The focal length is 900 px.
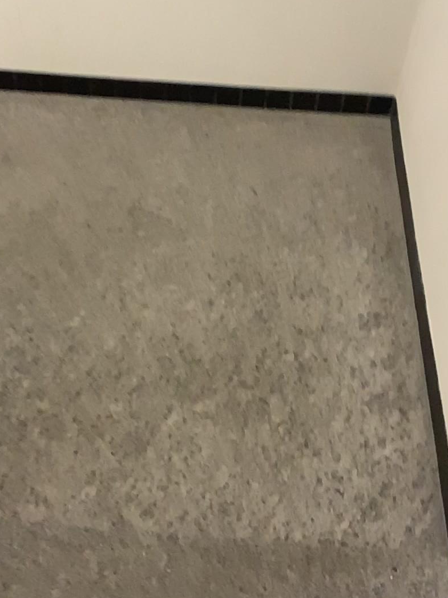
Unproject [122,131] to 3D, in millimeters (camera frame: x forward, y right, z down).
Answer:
(3414, -383, -636)

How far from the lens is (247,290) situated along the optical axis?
290 centimetres

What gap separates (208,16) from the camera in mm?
3272

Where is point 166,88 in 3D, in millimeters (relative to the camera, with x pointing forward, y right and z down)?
(3516, -227, -823)

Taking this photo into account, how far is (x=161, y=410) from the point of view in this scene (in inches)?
101

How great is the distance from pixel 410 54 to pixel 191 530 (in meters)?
1.91

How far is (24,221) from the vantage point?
307 cm

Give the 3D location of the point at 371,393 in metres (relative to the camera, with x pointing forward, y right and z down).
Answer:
(2.65, 0.43, 0.27)

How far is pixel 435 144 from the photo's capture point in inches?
106

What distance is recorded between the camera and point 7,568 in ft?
6.66

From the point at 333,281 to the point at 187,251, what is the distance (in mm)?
490

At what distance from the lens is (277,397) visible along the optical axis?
262 centimetres

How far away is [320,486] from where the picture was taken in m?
2.40

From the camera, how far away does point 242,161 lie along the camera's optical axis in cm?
334
